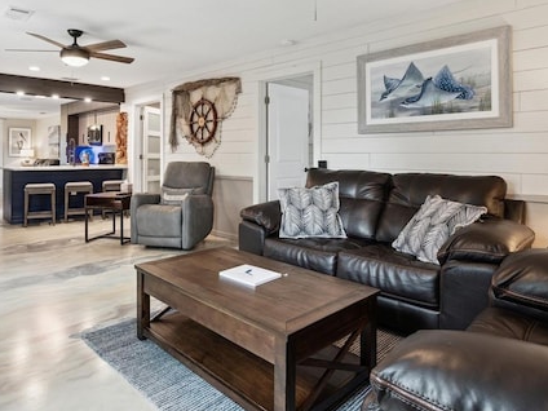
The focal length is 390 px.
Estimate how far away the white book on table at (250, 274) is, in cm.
213.4
